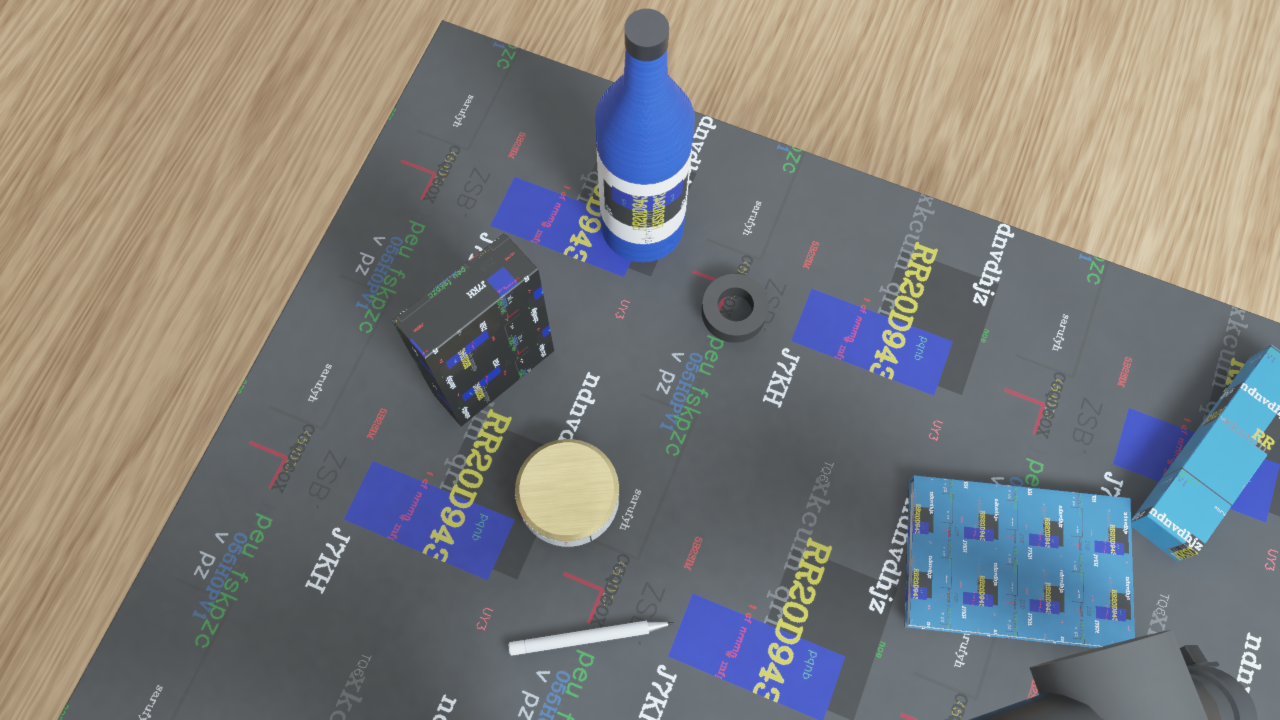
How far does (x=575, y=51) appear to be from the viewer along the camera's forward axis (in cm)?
198.1

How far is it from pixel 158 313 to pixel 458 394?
110.9cm

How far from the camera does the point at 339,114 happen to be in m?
1.937

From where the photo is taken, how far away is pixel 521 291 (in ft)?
2.742

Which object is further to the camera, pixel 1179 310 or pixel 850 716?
pixel 1179 310

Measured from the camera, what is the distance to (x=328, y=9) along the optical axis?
200.4 centimetres

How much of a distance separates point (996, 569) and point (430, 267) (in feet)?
1.809

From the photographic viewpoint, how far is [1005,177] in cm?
190.8

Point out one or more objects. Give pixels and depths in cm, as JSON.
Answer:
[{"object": "box", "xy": [479, 329], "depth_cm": 83.4}]

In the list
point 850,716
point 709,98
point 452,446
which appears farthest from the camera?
point 709,98

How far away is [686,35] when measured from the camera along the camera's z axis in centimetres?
199.3

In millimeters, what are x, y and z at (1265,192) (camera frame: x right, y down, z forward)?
(1049, -281, 1903)

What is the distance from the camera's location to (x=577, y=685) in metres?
0.908

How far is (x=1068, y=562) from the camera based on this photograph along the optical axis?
36.39 inches

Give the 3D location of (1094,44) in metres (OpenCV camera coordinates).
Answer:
(0.799, -0.554, 1.993)

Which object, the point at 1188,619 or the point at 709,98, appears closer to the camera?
the point at 1188,619

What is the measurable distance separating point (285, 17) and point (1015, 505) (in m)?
1.588

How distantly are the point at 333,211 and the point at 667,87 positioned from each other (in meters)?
1.189
